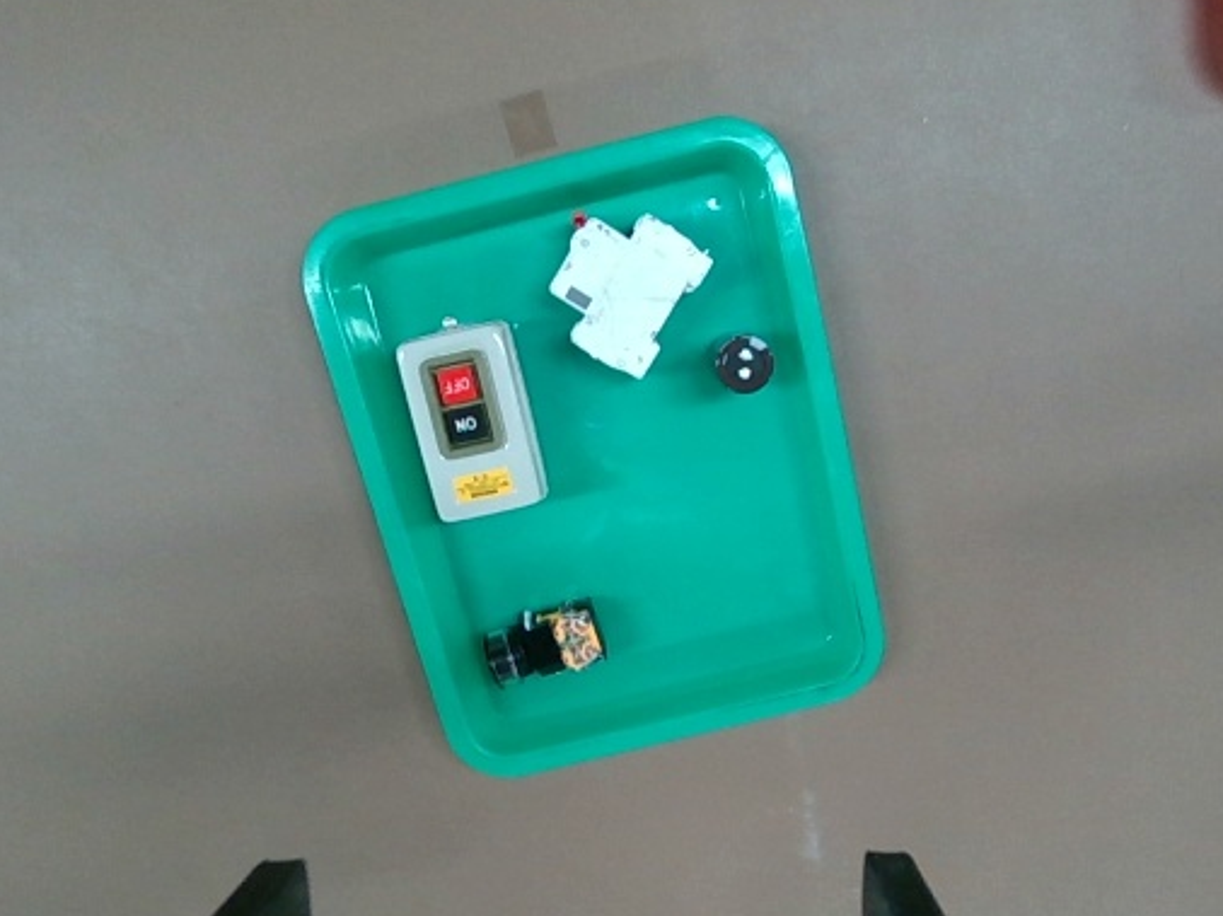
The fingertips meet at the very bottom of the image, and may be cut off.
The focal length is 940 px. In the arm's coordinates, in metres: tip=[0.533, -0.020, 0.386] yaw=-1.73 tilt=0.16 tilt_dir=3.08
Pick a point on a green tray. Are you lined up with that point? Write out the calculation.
Green tray: pixel (699, 511)
Where the gripper would land: (622, 464)
Gap right in the picture ~ 0.045 m
Gap up in the picture ~ -0.028 m
Picture right, in the arm's axes = (cos(yaw), sin(yaw)) = (cos(-1.73), sin(-1.73)) = (-0.159, -0.987)
Picture up, in the arm's axes = (-sin(yaw), cos(yaw)) = (0.987, -0.159)
Move = gap right * picture right + gap up * picture up = 0.045 * (-0.159, -0.987) + (-0.028) * (0.987, -0.159) = (-0.035, -0.040) m
Goal = tip + move = (0.533, -0.020) + (-0.035, -0.040) = (0.498, -0.060) m
Length of the move = sqrt((-0.035)**2 + (-0.040)**2) = 0.053 m
Lined up (within 0.02 m)? 0.053 >= 0.02, so no
